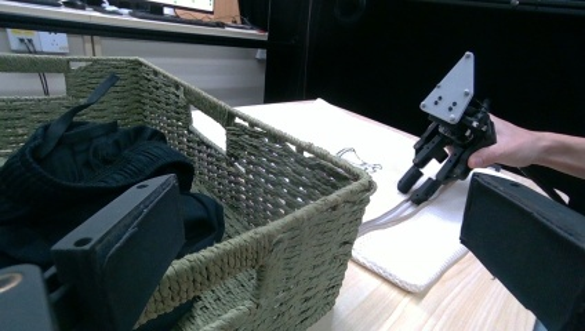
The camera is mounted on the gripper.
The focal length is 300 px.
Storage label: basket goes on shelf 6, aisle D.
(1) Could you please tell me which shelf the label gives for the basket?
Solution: The label says the basket goes on shelf 6.
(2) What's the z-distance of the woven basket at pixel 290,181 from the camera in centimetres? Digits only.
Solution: 23.0
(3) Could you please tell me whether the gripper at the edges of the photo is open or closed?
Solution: It is open.
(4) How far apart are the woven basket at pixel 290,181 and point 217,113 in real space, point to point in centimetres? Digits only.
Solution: 10.5
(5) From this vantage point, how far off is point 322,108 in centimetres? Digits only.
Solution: 74.4
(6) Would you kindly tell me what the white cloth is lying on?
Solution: The white cloth is lying on a light wooden table.
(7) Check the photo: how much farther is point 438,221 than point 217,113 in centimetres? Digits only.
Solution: 9.1
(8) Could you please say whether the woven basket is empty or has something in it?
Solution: The basket has something in it.
